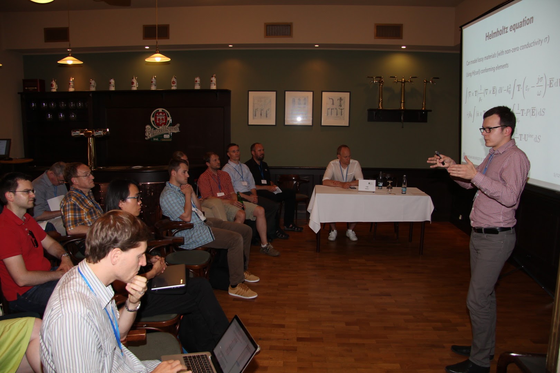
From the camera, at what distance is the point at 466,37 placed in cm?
374

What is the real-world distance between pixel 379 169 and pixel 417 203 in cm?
236

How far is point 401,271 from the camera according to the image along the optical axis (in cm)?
443

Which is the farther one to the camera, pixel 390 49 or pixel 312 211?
pixel 390 49

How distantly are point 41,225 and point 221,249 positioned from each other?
5.79 feet

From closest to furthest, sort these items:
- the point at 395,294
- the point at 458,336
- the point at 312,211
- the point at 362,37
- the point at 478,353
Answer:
the point at 478,353 → the point at 458,336 → the point at 395,294 → the point at 312,211 → the point at 362,37

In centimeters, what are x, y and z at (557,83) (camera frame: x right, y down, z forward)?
(187, -69, 259)

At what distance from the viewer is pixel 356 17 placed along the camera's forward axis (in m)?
6.57

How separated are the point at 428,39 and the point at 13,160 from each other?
7403 millimetres

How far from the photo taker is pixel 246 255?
410 centimetres

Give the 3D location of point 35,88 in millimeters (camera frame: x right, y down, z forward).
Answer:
(-4684, -1880, 7363)

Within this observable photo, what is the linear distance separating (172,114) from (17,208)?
16.5 ft

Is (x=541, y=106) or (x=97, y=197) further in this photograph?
(x=97, y=197)

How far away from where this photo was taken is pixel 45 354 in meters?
1.33

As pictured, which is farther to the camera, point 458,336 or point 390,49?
point 390,49

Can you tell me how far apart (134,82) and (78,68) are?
1.25 meters

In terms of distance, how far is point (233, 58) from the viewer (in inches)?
280

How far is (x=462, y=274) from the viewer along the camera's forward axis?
4332 mm

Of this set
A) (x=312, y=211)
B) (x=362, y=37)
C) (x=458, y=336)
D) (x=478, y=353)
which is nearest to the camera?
(x=478, y=353)

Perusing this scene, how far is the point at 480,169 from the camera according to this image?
2635 millimetres

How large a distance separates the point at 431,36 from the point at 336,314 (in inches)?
209

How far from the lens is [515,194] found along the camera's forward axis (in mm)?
2271

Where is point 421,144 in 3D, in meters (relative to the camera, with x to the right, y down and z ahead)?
(2.63, -0.78, 7.14)
